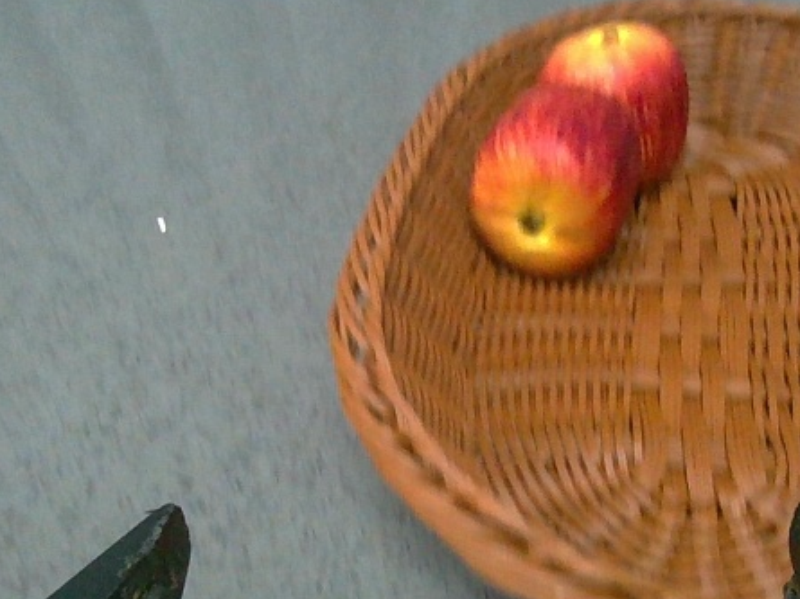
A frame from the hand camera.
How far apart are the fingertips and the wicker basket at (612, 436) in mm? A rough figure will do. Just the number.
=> 151
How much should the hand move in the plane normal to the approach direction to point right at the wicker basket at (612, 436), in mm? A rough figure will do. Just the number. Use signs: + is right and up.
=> 58, -72
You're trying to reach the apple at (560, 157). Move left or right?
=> right
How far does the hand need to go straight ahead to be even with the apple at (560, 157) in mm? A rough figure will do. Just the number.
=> 180
